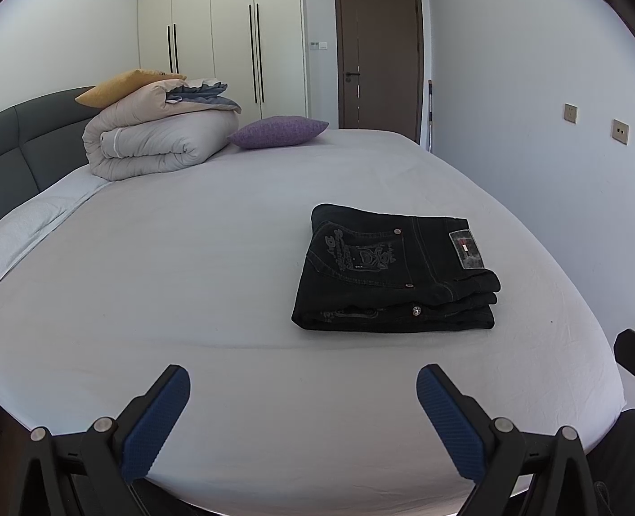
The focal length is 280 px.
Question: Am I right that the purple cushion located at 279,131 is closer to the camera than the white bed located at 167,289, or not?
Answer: no

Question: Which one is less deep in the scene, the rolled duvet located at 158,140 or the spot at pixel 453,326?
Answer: the spot at pixel 453,326

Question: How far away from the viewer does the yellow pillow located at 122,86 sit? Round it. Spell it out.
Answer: eighty-five centimetres

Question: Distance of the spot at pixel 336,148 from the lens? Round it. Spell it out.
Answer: one hundred thirteen centimetres

